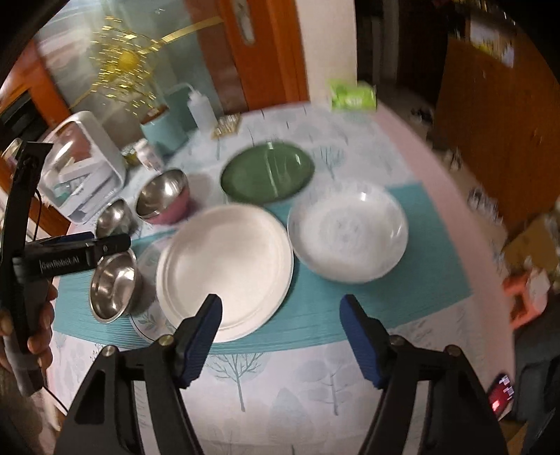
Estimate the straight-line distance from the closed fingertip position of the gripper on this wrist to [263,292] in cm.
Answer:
16.4

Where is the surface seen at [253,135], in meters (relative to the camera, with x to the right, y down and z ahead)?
(-0.068, -0.264, 0.484)

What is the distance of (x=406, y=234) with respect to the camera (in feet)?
0.872

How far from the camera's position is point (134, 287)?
0.282m

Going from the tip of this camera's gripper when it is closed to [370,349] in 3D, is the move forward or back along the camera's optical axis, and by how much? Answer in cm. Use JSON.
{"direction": "back", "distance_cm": 5.7}

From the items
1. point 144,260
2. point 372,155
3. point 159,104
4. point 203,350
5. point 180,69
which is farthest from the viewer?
point 159,104

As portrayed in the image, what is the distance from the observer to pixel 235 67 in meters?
0.448

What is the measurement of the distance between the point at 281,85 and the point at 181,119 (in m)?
0.320

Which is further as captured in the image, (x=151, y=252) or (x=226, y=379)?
(x=151, y=252)

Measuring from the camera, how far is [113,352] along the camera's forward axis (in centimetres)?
6.0

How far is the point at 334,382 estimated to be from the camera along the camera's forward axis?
0.717 feet

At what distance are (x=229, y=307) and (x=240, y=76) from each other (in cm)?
59.3

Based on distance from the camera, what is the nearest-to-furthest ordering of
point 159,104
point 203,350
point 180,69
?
point 203,350, point 180,69, point 159,104

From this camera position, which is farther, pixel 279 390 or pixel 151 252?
pixel 151 252

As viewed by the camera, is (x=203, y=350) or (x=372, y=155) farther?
(x=372, y=155)

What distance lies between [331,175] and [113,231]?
44.6 cm

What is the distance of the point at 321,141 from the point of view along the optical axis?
1.416 feet

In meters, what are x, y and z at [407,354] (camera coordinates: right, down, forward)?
(0.050, 0.044, 0.064)

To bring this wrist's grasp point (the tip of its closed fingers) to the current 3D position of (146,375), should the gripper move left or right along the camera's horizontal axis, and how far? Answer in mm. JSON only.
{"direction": "left", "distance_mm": 49}

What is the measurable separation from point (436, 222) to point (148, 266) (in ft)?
1.713

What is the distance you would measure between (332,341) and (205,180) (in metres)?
0.388

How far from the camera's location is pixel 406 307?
0.247 metres

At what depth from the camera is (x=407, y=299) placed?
0.251 meters

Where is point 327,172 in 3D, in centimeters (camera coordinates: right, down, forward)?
(8.9, -13.1, 38.4)

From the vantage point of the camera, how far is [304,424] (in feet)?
0.638

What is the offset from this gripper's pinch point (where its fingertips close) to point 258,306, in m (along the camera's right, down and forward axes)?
(-0.032, 0.051, 0.149)

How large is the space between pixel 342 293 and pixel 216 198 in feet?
0.930
